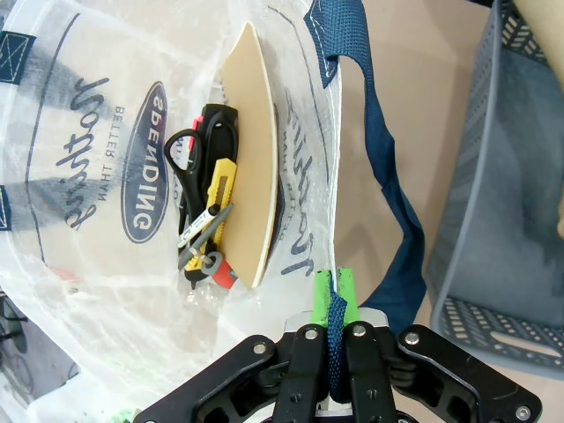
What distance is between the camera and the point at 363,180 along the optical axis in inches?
12.10

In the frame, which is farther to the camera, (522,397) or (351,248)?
(351,248)

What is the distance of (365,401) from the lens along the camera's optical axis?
2.79 inches

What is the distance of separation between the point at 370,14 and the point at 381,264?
283mm

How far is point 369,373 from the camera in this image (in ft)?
0.267

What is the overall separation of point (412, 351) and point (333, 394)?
0.034m

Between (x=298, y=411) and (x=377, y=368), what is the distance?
0.088 ft

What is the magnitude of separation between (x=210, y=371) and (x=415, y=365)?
64mm

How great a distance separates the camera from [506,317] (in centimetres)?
24.5

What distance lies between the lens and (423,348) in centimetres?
9.0

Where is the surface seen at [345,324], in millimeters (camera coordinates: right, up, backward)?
(26, -39, -116)

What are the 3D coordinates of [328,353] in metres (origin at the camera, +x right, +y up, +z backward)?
(0.017, -0.045, -0.102)

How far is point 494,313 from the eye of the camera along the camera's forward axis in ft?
0.835

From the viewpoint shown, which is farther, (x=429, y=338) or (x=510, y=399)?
(x=429, y=338)

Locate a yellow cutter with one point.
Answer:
[221,181]

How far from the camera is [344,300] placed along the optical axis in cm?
12.5

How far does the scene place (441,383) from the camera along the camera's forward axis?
3.17 inches
